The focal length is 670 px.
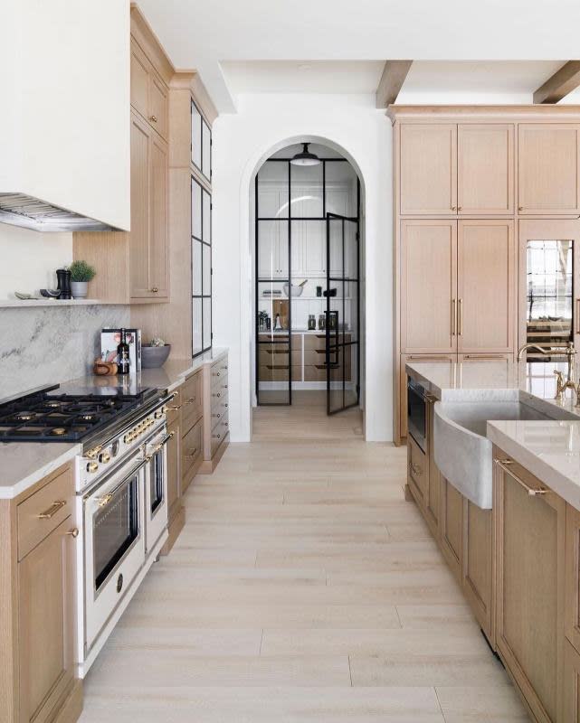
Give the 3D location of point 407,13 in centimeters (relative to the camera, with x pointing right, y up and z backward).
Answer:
(64, 191, -365)

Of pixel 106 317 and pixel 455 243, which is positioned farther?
pixel 455 243

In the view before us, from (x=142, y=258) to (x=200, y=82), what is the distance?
5.46 ft

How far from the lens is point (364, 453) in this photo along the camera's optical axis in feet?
18.0

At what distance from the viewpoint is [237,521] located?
3.80 meters

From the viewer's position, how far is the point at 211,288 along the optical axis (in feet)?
19.3

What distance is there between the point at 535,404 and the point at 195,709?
1.75 meters

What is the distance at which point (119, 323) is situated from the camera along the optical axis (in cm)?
439

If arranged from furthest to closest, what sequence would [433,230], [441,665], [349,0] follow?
1. [433,230]
2. [349,0]
3. [441,665]

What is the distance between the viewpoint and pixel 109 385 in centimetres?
335

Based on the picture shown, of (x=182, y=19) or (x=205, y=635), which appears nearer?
(x=205, y=635)

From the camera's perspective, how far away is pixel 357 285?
754 centimetres

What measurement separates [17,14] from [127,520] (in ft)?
5.60

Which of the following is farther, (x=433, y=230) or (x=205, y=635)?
(x=433, y=230)

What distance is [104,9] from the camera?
2576 millimetres

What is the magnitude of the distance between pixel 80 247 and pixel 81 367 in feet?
2.19

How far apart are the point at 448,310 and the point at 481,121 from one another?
160cm

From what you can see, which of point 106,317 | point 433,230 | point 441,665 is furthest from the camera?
point 433,230

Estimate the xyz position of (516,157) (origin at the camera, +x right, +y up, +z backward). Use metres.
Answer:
(1.90, 1.71, -5.59)

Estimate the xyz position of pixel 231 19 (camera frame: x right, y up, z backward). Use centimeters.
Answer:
(-33, 193, -375)

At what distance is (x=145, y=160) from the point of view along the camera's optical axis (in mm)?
4023

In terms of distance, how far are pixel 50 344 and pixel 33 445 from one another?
1402 mm

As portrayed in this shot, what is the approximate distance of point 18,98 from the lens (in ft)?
5.93
